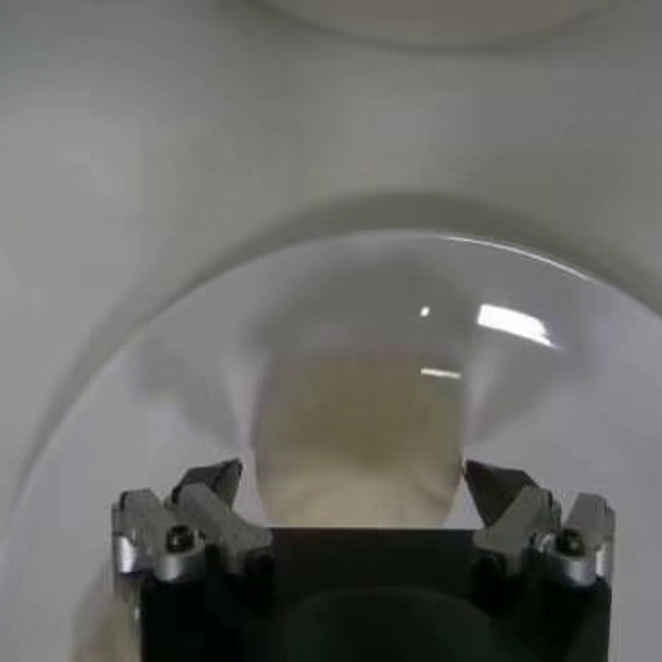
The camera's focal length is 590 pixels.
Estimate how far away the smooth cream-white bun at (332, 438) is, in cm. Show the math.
Physical size ~ 8.6 cm
Edge pixels: (252, 438), (463, 438)
Apparent size = 463 - 252 = 211 px
Depth = focal length * physical size / apparent size = 590 * 8.6 / 211 = 24.0 cm
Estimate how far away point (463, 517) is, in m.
0.24
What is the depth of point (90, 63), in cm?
25.4
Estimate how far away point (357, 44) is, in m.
0.26
